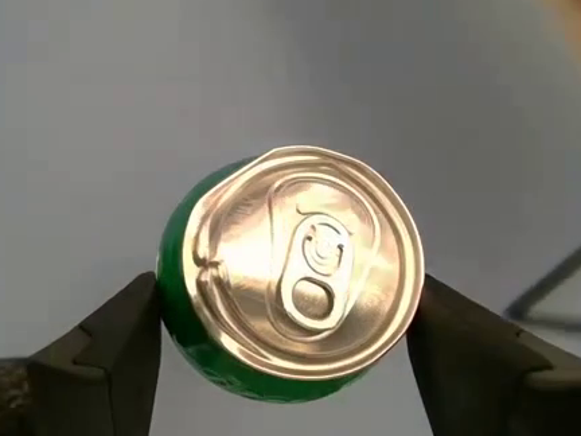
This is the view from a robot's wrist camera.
> Out of the point at (x=105, y=405) and the point at (x=260, y=372), which one is the farther away?
a. the point at (x=105, y=405)
b. the point at (x=260, y=372)
b
> What's the depth to the point at (x=421, y=92)?
a. 0.32 m
b. 0.67 m
a
> Quick one: the point at (x=207, y=209) or the point at (x=410, y=105), which is farther out from the camera?
a. the point at (x=410, y=105)
b. the point at (x=207, y=209)
a
> checking depth order, the point at (x=31, y=238) or the point at (x=441, y=53) nearer the camera?
a. the point at (x=31, y=238)
b. the point at (x=441, y=53)
a
> Please compute the straight-line distance between the point at (x=207, y=209) and the point at (x=421, y=92).
a. 0.14 m
b. 0.27 m
b
> Judging from the image, how far is the point at (x=410, y=105) from the point at (x=441, y=53)?
a. 0.05 m
b. 0.02 m
a
